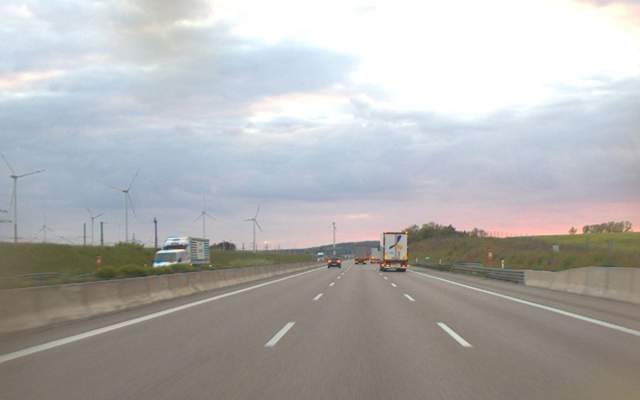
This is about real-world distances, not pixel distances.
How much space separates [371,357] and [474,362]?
163 cm

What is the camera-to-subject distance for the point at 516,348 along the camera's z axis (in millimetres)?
16316

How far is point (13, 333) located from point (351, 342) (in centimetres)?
616

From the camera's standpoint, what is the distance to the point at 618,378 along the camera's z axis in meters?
12.2

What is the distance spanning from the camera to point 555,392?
1092 cm

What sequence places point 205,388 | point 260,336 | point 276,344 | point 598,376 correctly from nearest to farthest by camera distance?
1. point 205,388
2. point 598,376
3. point 276,344
4. point 260,336

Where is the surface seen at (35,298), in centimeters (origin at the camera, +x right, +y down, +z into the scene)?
(-568, 189, 2020)

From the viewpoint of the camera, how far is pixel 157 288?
105 ft

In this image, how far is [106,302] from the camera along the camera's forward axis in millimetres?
25312

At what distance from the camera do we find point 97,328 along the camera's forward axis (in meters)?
20.1

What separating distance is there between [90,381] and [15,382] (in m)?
0.84

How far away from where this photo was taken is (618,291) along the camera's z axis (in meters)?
35.6

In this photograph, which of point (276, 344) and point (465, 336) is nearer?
point (276, 344)

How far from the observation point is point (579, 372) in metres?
12.9

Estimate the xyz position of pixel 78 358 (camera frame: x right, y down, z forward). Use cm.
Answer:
(-340, 214, 1418)

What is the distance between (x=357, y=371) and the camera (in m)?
12.9

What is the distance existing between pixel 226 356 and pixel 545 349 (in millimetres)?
5308

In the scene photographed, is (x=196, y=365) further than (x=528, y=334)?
No

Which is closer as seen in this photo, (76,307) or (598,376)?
(598,376)

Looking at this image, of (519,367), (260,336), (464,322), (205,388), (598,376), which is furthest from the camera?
(464,322)

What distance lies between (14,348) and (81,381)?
4312 millimetres

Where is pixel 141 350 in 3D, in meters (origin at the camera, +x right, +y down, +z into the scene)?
(-2.78, 2.24, 15.63)

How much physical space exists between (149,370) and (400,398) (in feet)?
13.1
